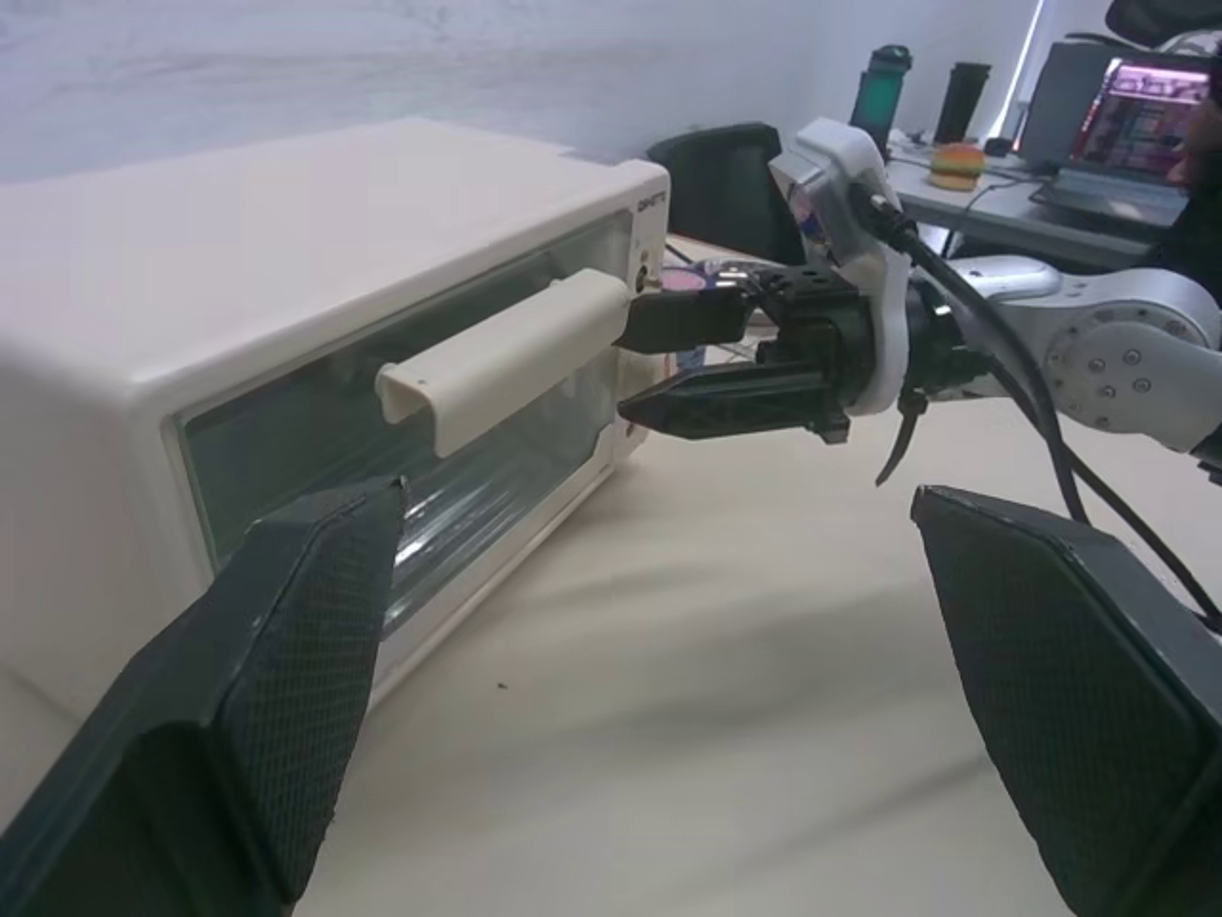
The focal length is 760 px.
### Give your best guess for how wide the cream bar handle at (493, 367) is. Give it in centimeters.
3.2 centimeters wide.

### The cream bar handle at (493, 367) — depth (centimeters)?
It's 24.2 centimeters away.

